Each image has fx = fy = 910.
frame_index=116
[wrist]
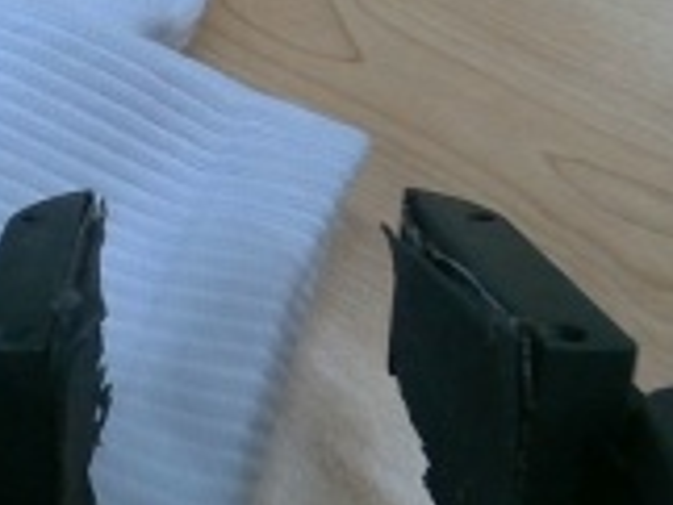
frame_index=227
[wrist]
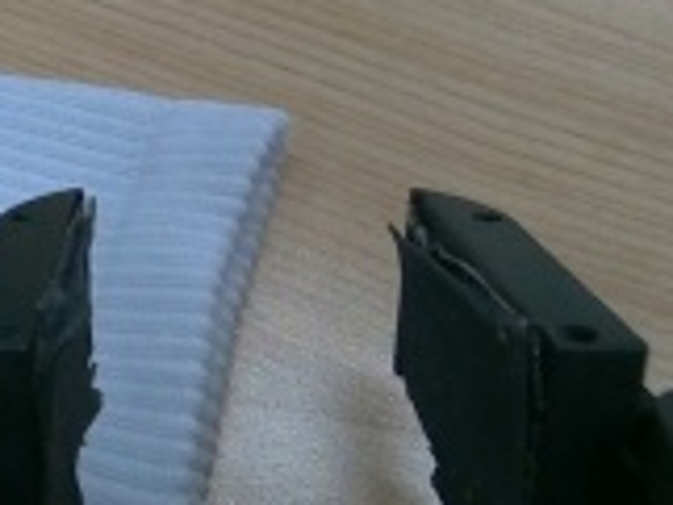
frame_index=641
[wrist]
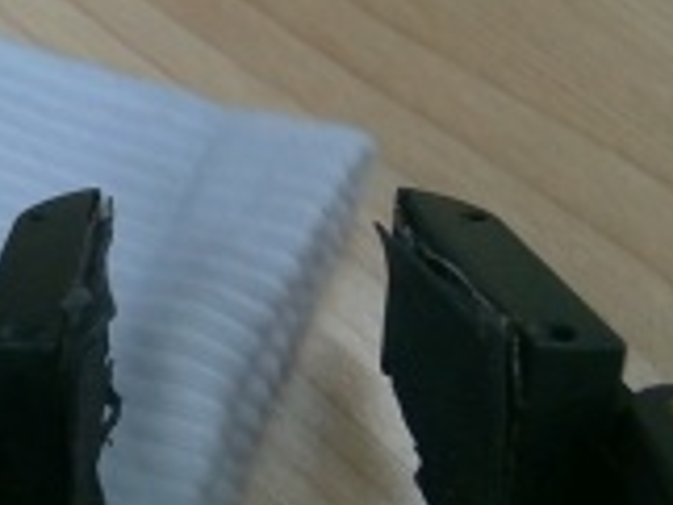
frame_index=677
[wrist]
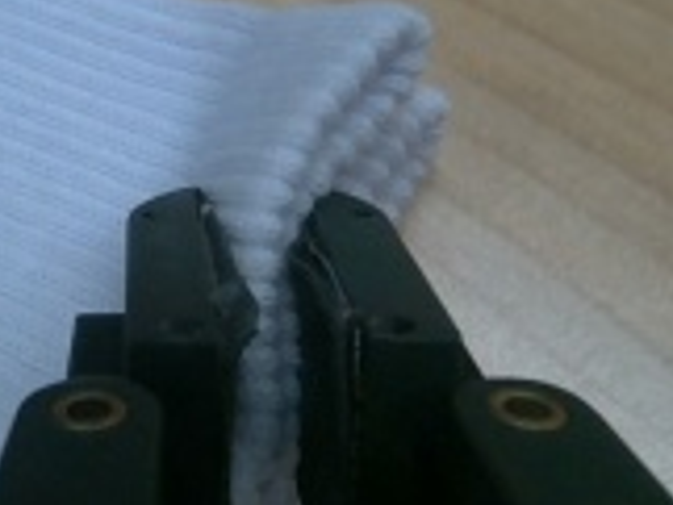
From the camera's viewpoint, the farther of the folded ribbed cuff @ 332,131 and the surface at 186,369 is the folded ribbed cuff @ 332,131.
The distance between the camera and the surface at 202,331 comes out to 75 mm.
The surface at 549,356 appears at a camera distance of 120 mm.
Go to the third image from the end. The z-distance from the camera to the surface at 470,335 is 86 mm.
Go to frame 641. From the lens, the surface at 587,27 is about 162 mm away.
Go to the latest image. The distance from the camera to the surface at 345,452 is 77 mm.
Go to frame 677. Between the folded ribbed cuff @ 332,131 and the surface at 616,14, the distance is 57 mm.
